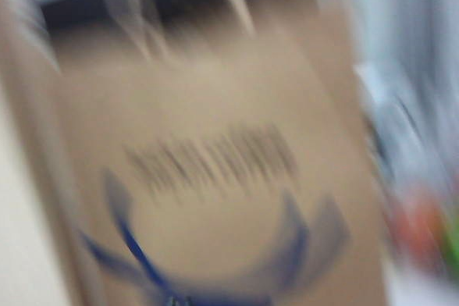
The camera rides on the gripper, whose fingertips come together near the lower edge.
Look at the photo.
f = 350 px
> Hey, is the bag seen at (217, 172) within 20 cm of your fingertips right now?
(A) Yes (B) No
A
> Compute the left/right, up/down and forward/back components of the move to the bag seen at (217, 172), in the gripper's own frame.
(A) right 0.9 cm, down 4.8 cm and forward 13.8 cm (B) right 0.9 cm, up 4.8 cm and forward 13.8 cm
A
